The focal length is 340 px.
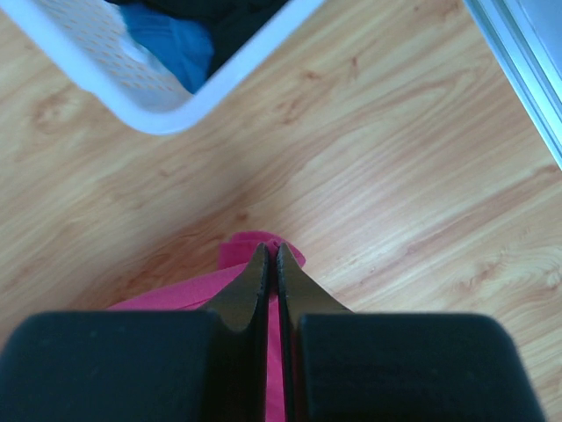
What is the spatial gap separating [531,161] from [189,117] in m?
0.294

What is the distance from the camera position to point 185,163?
12.41 inches

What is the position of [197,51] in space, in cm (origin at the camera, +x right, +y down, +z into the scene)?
(-5.9, -11.7, 24.9)

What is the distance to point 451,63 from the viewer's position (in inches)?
11.51

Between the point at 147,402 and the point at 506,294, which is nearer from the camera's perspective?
the point at 147,402

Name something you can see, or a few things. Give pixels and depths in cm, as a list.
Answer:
- cloth [273, 250]: 14.3 cm

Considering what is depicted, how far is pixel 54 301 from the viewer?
338 millimetres

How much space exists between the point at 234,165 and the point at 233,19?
118 millimetres

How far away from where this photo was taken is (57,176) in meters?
0.323

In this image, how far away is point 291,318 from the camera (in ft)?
0.242

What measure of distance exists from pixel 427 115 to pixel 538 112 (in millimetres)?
97

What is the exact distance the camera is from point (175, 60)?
0.250 m

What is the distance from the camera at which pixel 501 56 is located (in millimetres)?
291

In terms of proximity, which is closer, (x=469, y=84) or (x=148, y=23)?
(x=148, y=23)

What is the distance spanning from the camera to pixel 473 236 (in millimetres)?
308

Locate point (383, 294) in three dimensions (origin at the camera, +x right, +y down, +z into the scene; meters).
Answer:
(0.100, 0.079, 0.319)

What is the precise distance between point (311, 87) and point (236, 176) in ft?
0.340

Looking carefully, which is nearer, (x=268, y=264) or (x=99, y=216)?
(x=268, y=264)
